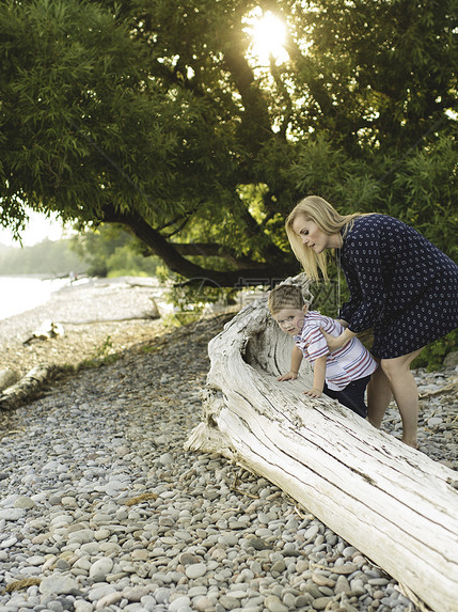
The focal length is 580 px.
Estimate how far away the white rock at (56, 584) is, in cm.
285.0
